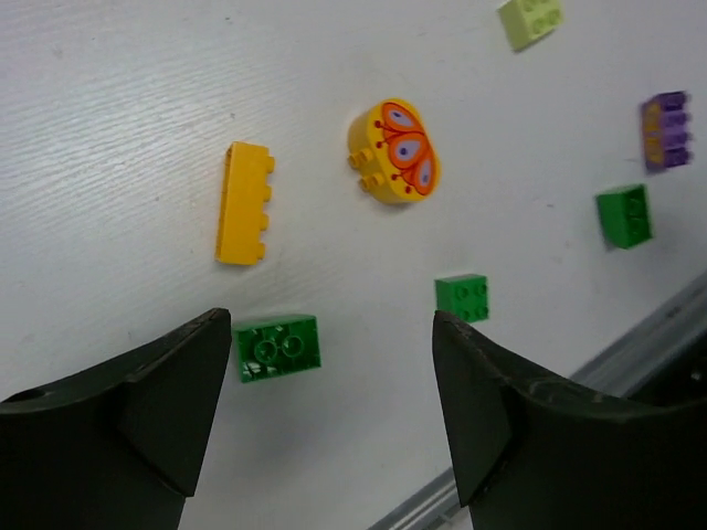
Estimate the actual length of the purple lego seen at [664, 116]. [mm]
62 millimetres.

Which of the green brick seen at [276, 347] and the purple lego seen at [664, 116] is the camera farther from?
The purple lego.

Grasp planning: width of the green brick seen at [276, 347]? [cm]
4.6 centimetres.

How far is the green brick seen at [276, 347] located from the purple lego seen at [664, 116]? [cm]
37.0 centimetres.

